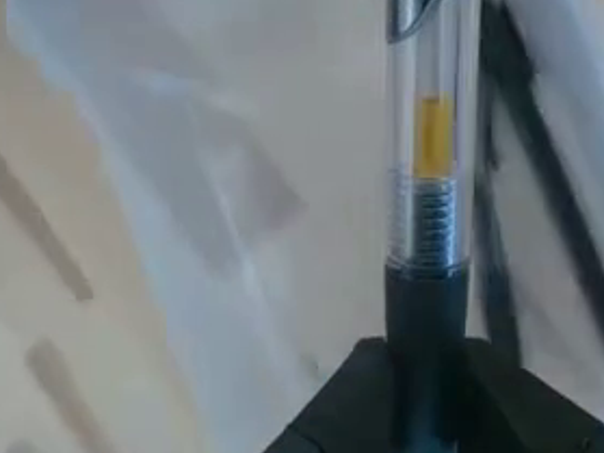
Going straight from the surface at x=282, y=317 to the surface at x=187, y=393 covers 4.9cm.
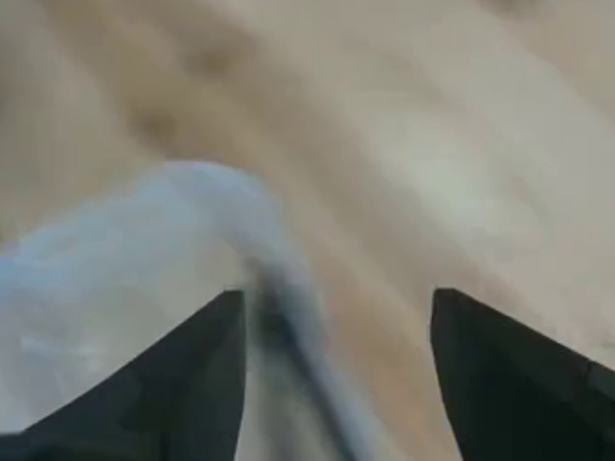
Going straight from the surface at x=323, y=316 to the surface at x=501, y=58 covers 15.6cm.
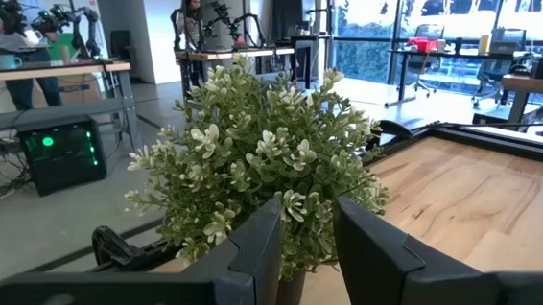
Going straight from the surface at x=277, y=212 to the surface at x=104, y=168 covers 274.5cm.
